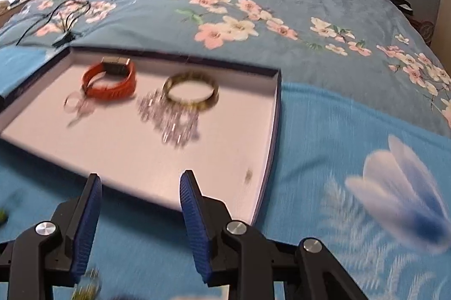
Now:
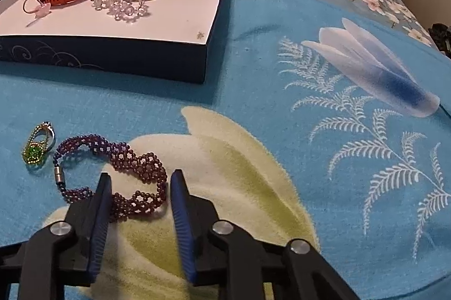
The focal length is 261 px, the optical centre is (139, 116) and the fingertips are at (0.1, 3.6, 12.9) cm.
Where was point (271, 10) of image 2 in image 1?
[322, 132]
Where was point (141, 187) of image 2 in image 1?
out of view
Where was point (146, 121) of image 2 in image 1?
[185, 281]
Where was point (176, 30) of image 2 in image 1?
[225, 167]
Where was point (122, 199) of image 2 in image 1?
out of view
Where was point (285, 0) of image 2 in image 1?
[337, 115]
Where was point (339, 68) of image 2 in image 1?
[374, 215]
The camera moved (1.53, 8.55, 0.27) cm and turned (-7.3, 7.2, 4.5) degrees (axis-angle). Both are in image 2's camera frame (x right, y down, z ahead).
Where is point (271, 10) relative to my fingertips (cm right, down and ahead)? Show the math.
Same point in image 1: (322, 132)
Lens distortion: too large to triangulate
Depth ≈ 22.8 cm
Right of the camera ≈ 13.7 cm
Down from the camera ≈ -11.0 cm
Offset = (right, down, depth) - fingertips = (13.7, -11.0, 22.8) - (0.1, 3.6, 12.9) = (13.6, -14.6, 9.9) cm
Between the fingers? no
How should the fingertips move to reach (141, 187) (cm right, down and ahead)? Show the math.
Same point in image 1: out of view, so can't triangulate
Depth ≈ 13.1 cm
Right of the camera = (x - centre x) * depth / focal length = (141 - 139) * 13.1 / 261 = 0.1 cm
Down from the camera = (y - centre y) * depth / focal length = (187 - 116) * 13.1 / 261 = 3.6 cm
Offset = (right, down, depth) - fingertips = (0.1, 3.6, 13.1) - (0.1, 3.6, 12.9) = (0.0, 0.0, 0.2) cm
Between the fingers? yes
